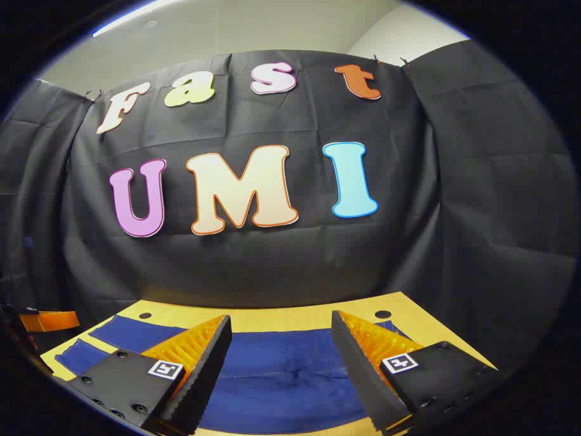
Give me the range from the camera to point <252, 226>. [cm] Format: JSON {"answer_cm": 66.1}
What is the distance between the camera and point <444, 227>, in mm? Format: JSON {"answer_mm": 724}
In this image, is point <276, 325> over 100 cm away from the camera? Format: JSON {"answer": false}
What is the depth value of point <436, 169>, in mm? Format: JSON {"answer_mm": 714}
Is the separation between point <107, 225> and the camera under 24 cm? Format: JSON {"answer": false}
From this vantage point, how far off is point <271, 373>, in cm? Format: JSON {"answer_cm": 32.3}
